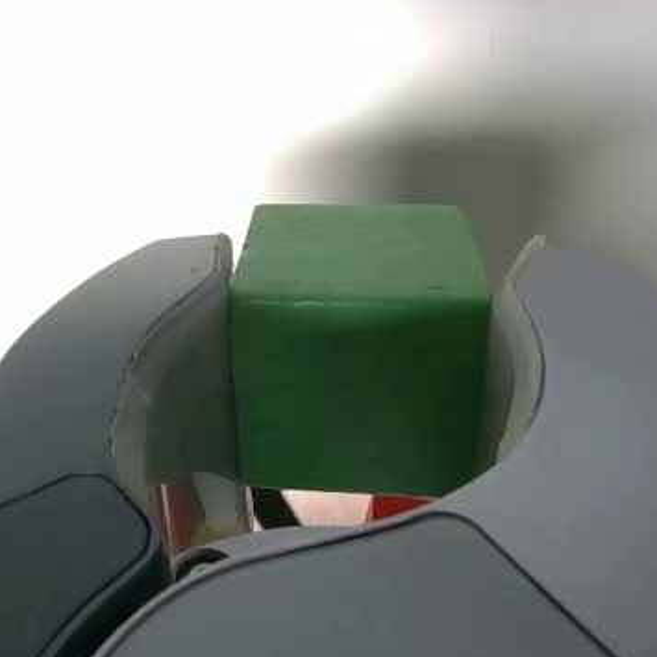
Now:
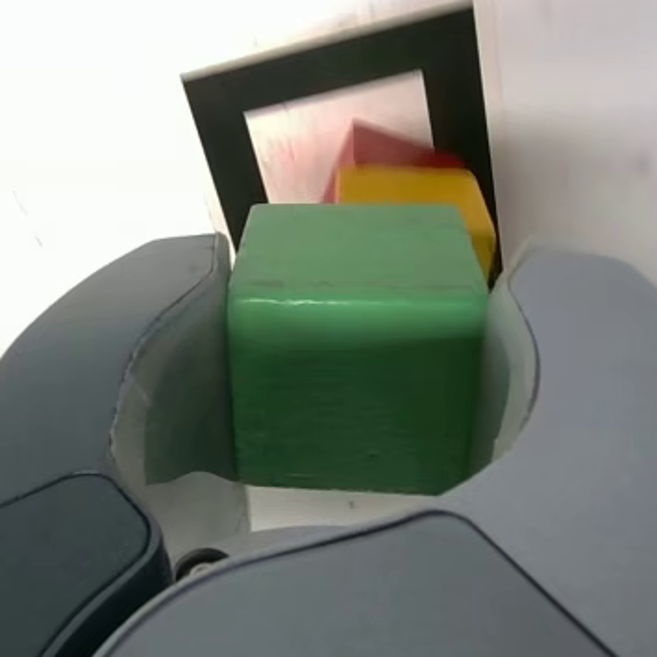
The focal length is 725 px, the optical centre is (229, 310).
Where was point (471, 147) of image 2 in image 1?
hidden
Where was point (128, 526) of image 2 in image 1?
on the gripper
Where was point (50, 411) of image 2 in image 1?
on the gripper
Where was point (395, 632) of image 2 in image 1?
on the gripper
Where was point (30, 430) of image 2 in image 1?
on the gripper
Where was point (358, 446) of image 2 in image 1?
on the gripper
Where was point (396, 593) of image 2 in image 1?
on the gripper
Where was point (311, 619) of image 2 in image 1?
on the gripper
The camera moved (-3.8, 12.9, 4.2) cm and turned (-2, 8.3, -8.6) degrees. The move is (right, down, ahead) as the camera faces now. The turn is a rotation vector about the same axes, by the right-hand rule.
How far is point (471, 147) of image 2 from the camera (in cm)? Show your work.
Match in image 1: hidden, so can't triangulate
Estimated depth ≈ 24.8 cm
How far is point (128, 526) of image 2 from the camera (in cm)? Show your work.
Match in image 1: it moves with the camera, so can't triangulate
Estimated depth ≈ 7.0 cm
